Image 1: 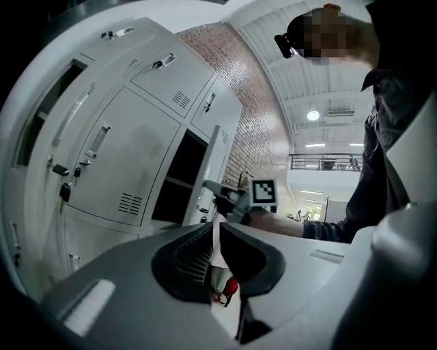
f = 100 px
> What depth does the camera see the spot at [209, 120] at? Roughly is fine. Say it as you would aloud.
Forty-nine centimetres
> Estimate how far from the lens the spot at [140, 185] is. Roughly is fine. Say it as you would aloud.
Thirty centimetres
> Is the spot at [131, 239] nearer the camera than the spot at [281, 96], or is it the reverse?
The spot at [131, 239]
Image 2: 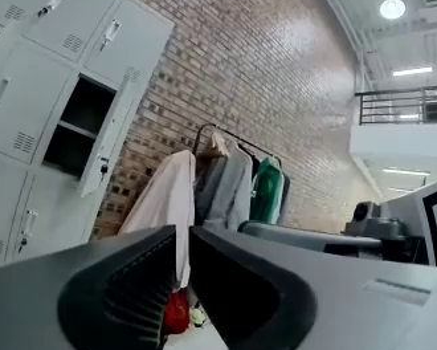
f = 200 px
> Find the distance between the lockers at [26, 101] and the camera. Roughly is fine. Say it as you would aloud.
Fifty-one centimetres
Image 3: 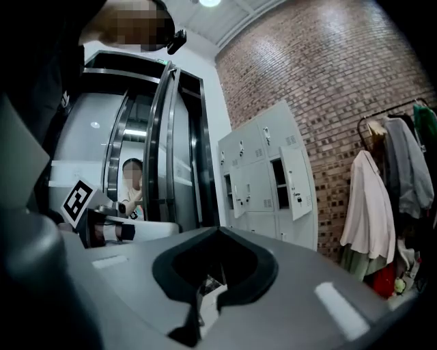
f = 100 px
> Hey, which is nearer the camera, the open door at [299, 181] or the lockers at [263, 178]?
The open door
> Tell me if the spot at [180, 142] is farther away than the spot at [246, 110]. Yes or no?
No
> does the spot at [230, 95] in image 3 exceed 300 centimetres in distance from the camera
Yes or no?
No
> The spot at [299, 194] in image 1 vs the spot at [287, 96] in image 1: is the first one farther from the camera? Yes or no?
Yes
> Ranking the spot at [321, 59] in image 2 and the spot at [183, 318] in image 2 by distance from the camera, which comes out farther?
The spot at [321, 59] in image 2
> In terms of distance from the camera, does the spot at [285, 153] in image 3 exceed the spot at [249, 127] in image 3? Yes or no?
No
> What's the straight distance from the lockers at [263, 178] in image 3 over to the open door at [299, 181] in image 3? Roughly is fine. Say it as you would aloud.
Thirty-four centimetres
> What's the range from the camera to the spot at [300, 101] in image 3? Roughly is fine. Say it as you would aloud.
Ninety centimetres
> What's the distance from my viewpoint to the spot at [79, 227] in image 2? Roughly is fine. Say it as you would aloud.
Seventy-five centimetres
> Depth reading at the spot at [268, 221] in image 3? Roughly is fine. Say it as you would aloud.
Seventy-nine centimetres
